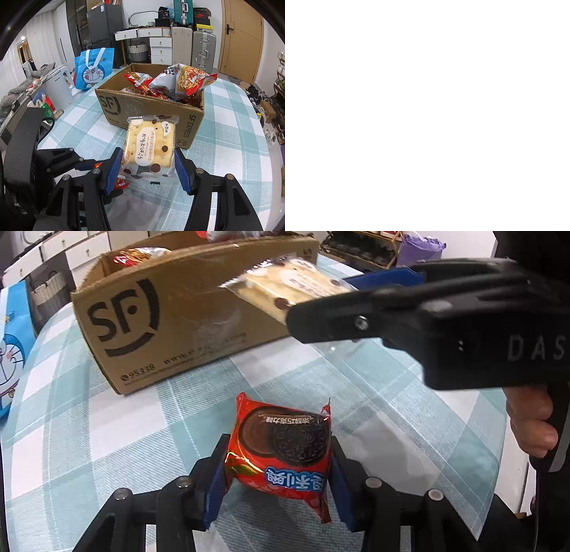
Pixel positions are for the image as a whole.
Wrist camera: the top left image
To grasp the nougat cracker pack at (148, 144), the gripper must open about 2.2 inches.
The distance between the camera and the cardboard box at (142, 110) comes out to 7.7 inches.
